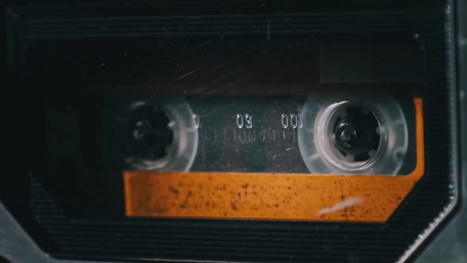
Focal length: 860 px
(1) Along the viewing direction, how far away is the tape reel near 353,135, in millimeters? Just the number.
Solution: 170
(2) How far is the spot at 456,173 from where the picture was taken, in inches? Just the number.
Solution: 6.2
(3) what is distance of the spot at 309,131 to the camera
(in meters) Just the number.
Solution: 0.171
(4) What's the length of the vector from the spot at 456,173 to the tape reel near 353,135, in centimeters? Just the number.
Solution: 2.2
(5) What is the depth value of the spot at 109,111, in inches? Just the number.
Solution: 7.0
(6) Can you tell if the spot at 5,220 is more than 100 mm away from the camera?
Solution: Yes.
